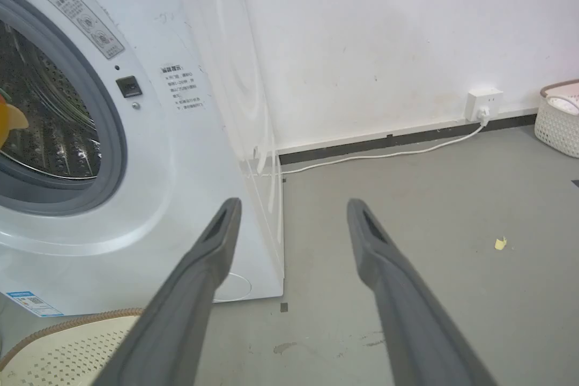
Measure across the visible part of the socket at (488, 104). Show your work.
Actual size ≈ 10.5 cm
Endpoints: (466, 104), (500, 104)
Apparent size = 500 − 466 = 34 px
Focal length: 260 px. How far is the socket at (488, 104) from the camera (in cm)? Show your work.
Distance from the camera = focal length × actual size / apparent size = 260 × 10.5 / 34 = 80.3 cm
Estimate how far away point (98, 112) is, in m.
0.316
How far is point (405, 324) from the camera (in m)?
0.061
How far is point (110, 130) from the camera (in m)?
0.332
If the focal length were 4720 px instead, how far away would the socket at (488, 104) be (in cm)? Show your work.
Distance from the camera = focal length × actual size / apparent size = 4720 × 10.5 / 34 = 1457.6 cm
